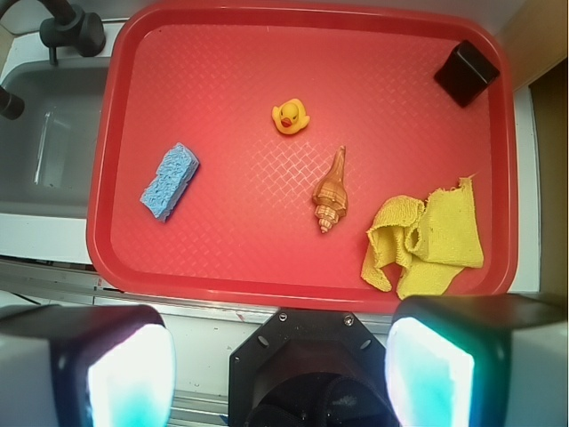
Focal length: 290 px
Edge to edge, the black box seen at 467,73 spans 1.9 inches.
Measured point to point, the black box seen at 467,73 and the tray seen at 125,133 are 13.6 inches apart.
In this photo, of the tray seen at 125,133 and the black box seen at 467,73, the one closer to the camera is the black box.
